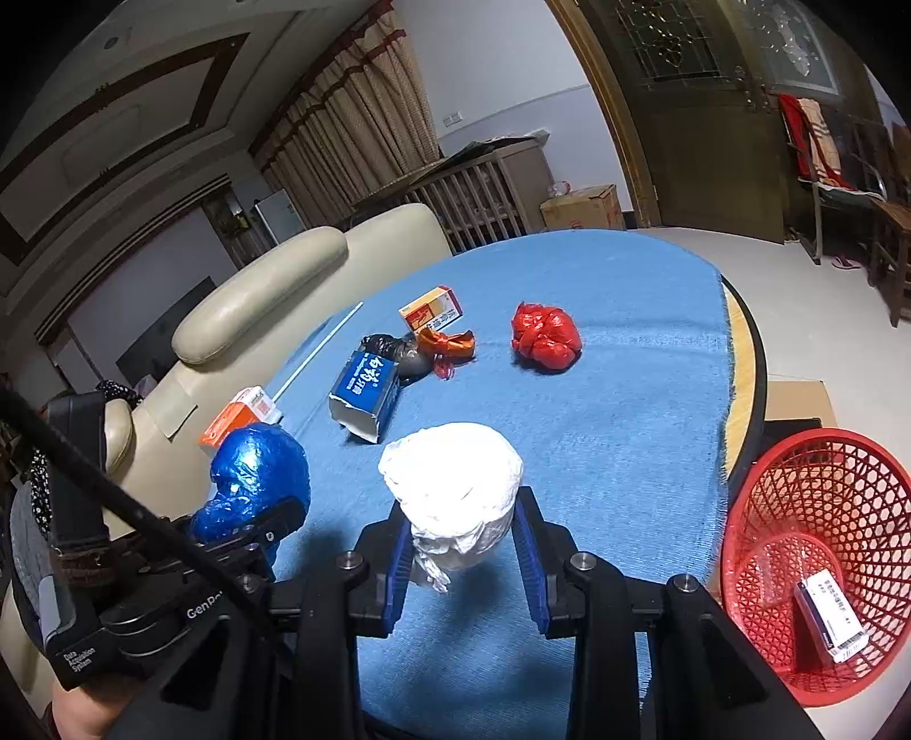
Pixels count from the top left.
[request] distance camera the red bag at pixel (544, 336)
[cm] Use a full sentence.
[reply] In camera coordinates, the red bag at pixel (544, 336) has a depth of 32.5 cm.
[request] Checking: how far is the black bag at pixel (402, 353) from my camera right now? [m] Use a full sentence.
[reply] From the viewpoint of this photo, the black bag at pixel (402, 353) is 0.417 m away.
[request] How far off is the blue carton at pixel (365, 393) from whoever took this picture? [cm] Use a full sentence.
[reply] The blue carton at pixel (365, 393) appears at a camera distance of 35.6 cm.
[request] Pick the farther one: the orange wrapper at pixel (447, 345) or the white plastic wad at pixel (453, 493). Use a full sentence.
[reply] Depth comparison of the orange wrapper at pixel (447, 345) and the white plastic wad at pixel (453, 493): the farther is the orange wrapper.
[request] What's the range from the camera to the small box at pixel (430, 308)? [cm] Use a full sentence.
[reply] From the lens, the small box at pixel (430, 308) is about 49.9 cm away.
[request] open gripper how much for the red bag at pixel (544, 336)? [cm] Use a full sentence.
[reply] A gripper closing on the red bag at pixel (544, 336) needs an opening of about 7.2 cm.
